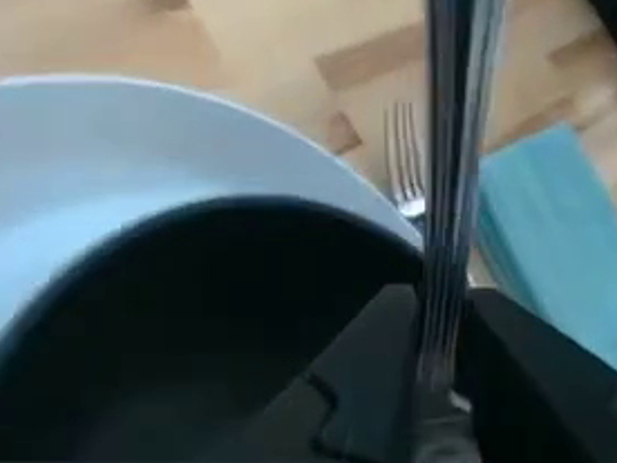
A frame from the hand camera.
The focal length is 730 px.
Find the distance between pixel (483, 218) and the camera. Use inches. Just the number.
13
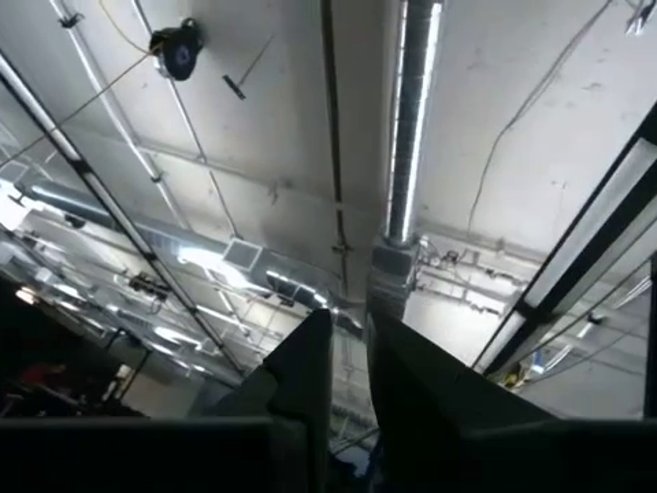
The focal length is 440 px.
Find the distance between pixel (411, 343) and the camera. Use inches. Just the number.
3
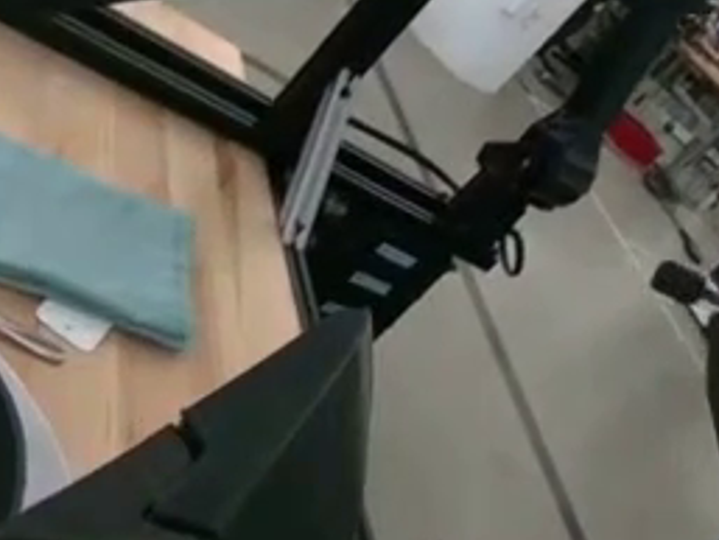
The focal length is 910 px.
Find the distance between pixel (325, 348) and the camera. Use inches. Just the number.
4
